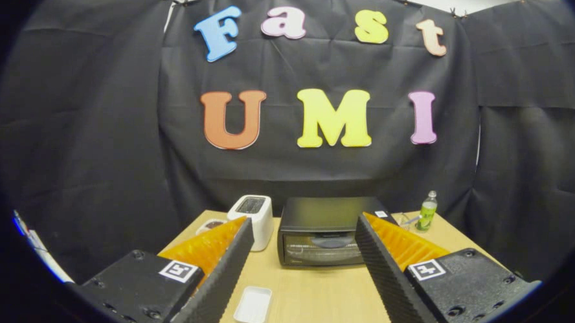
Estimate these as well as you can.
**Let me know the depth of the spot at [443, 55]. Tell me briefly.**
Approximately 0.805 m.

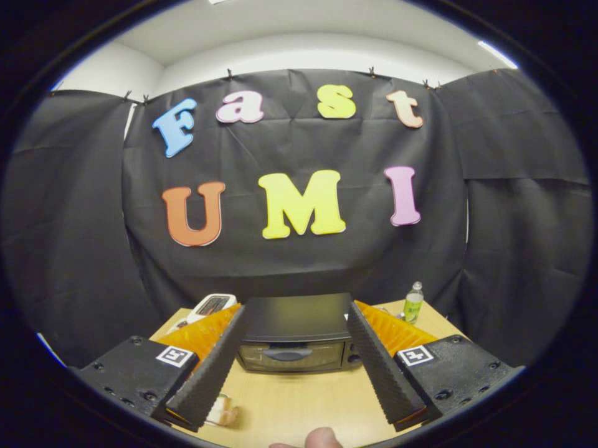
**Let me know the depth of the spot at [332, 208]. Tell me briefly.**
Approximately 0.824 m.

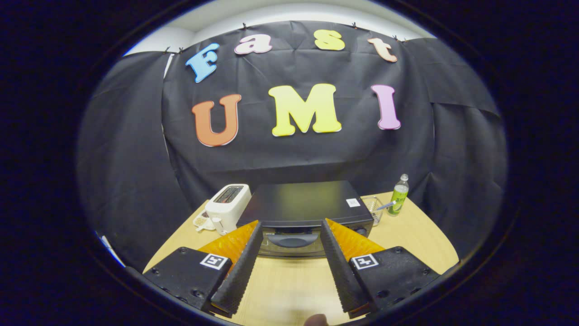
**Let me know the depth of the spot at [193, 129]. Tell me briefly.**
Approximately 0.693 m.

